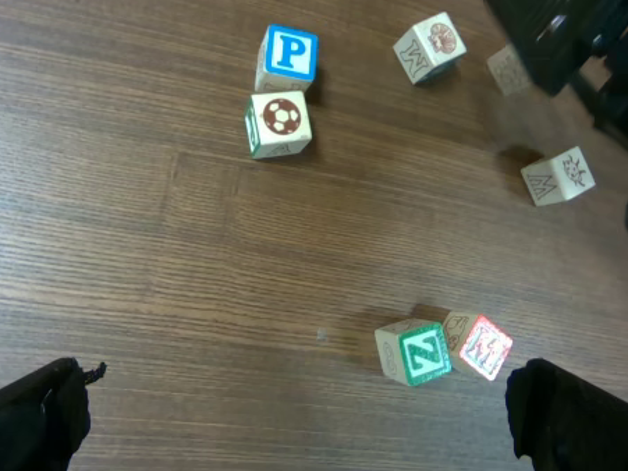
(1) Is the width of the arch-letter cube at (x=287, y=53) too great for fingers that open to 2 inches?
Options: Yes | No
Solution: No
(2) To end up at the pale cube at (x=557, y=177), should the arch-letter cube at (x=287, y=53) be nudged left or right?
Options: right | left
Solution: right
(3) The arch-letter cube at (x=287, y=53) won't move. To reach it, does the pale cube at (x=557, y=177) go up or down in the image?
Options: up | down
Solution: up
